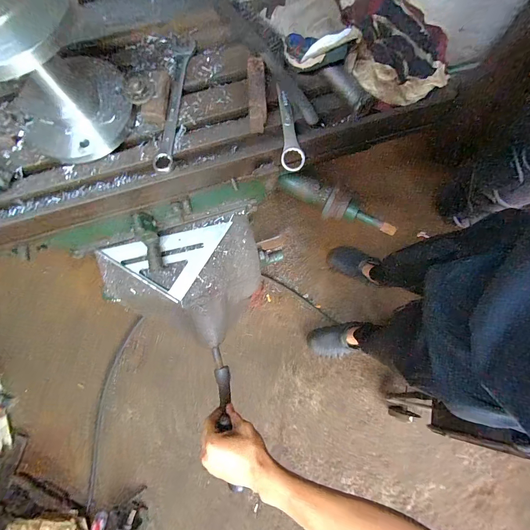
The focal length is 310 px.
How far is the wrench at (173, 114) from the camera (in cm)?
46.0
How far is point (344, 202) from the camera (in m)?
0.523
